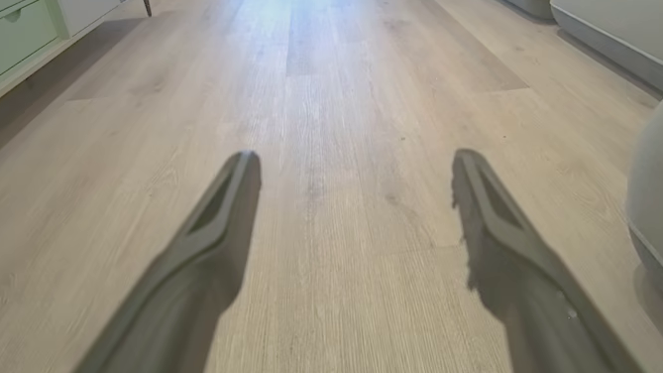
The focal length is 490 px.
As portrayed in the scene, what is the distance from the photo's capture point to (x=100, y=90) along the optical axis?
5.523 feet

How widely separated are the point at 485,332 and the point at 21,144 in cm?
129.7

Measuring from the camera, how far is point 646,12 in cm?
113.4

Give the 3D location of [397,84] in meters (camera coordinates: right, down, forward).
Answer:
(0.202, -0.312, 1.469)

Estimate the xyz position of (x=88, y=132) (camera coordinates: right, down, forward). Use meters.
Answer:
(-0.677, -0.153, 1.398)

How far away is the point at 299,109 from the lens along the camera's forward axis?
139.2 cm

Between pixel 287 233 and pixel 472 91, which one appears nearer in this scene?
pixel 287 233

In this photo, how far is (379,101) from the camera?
137.0 centimetres

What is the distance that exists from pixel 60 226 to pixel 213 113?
52.9 centimetres

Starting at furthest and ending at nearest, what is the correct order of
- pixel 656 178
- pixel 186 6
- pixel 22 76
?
pixel 186 6, pixel 22 76, pixel 656 178

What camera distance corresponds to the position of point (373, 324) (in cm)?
74.5

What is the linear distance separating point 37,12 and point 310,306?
1.292 metres

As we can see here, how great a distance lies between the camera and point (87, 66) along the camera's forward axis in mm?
1907

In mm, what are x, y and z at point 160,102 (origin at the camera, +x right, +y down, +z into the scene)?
(-534, -263, 1537)

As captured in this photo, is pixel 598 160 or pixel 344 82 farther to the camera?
pixel 344 82

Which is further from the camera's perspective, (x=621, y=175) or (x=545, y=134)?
(x=545, y=134)

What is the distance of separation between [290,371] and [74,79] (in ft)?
5.069

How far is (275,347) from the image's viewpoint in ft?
2.419

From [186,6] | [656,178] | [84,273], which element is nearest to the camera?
[656,178]

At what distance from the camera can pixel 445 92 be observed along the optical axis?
1.382m

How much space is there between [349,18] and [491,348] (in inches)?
70.68

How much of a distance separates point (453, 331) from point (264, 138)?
727 mm

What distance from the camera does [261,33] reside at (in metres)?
2.078
